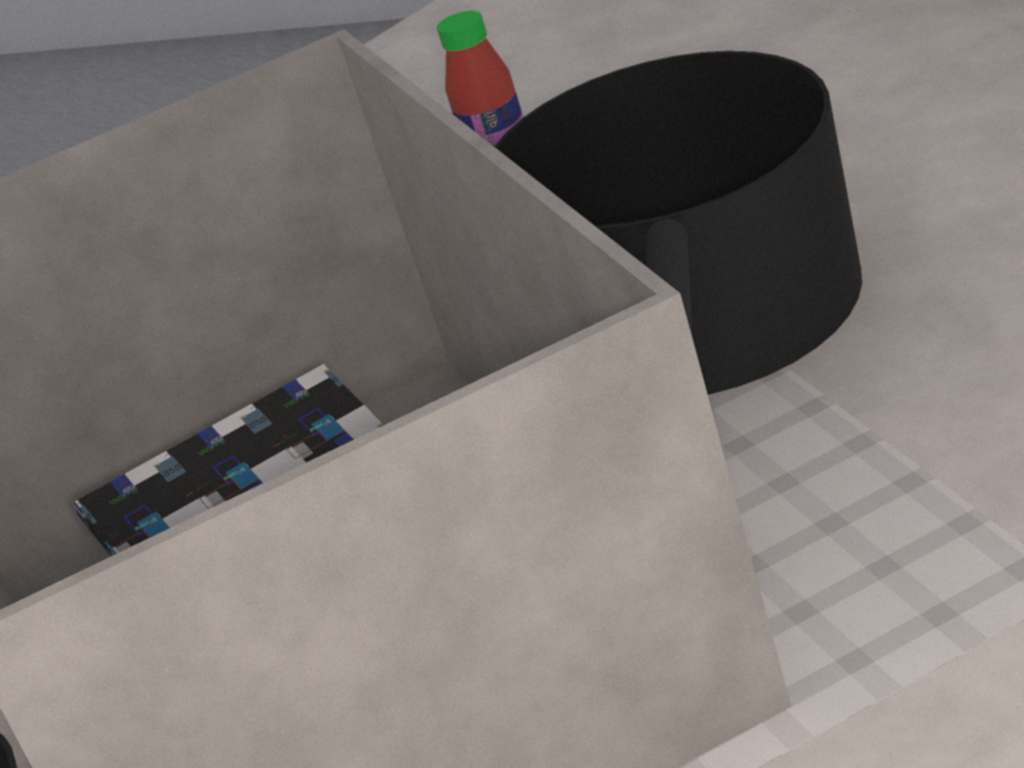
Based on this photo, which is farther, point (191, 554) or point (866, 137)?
point (866, 137)

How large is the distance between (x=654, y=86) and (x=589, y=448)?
48.6 centimetres

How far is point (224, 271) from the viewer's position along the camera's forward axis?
3.887 ft

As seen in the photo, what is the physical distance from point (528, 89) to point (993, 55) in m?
0.347

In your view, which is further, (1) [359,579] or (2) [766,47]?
(2) [766,47]

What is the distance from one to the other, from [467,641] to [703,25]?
2.727 ft

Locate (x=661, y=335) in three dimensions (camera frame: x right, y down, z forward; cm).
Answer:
(5.9, -1.9, 83.6)

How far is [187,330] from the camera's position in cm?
119.0

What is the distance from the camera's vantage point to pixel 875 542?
1024 millimetres

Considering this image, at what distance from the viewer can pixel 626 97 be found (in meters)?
1.283

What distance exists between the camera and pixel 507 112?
136.4 centimetres

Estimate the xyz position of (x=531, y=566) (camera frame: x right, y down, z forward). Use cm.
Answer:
(0.8, 7.4, 85.6)

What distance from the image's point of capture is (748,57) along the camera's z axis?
49.10 inches

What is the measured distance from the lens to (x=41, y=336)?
115.7cm

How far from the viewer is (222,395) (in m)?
1.215

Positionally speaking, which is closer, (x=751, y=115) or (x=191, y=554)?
(x=191, y=554)

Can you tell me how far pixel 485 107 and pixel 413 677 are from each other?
0.582 m
